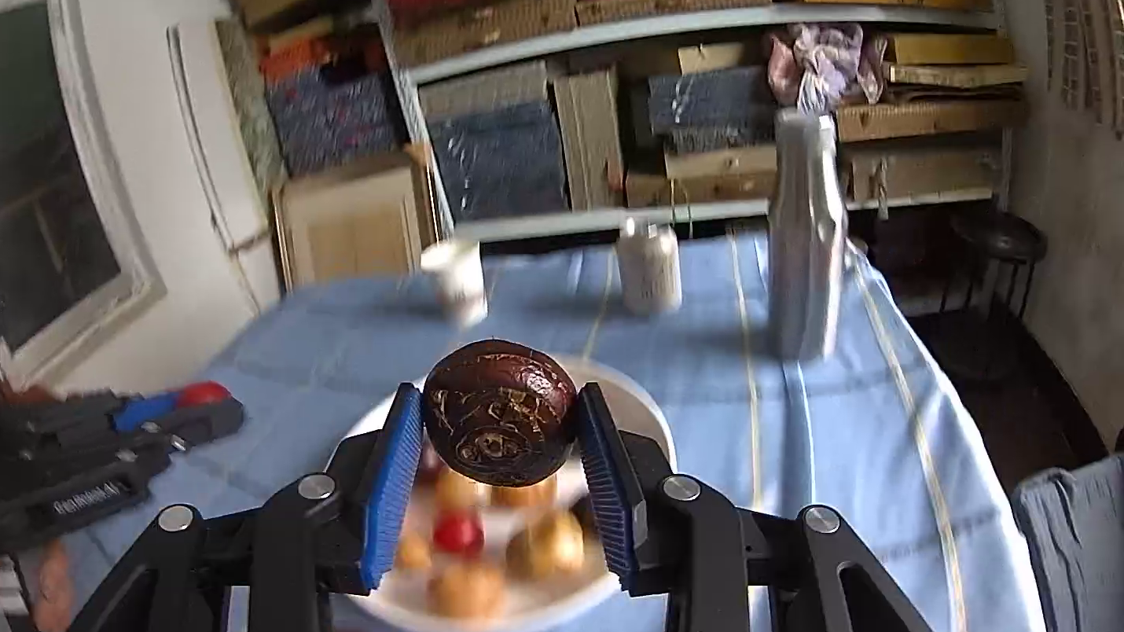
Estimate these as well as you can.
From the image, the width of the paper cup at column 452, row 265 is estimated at 2.2 inches.
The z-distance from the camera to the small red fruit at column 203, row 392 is 7.4 inches.
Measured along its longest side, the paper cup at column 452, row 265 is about 4.1 inches.
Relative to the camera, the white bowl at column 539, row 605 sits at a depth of 8.8 inches.
